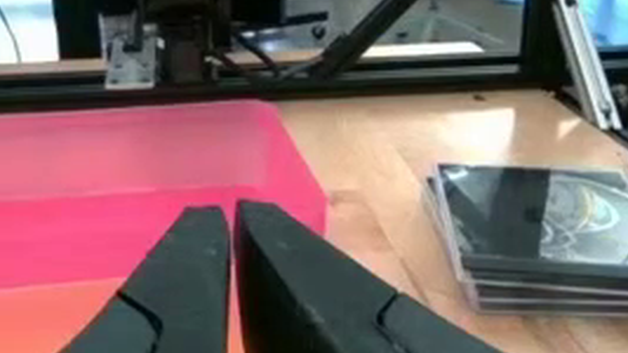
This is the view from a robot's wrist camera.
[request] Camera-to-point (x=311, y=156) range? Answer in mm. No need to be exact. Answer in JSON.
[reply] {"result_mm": 642}
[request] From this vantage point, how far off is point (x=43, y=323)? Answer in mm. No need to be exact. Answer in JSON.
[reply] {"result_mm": 328}
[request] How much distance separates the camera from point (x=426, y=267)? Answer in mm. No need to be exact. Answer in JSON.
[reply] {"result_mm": 504}
